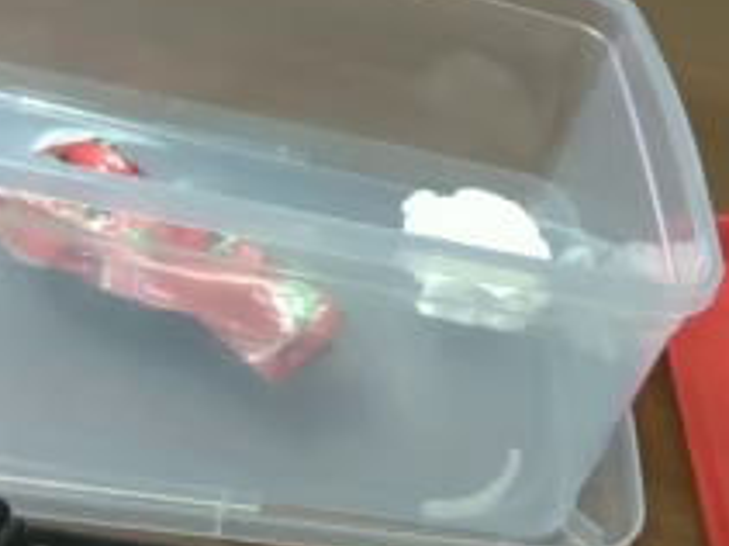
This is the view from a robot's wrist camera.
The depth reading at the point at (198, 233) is 0.240 metres.
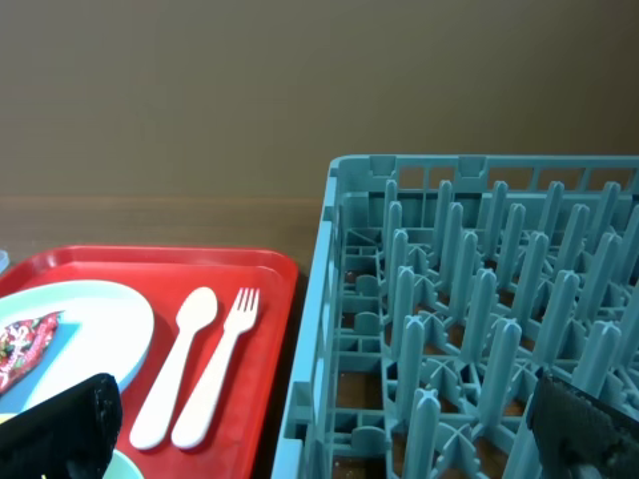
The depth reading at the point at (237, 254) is 0.461 metres.
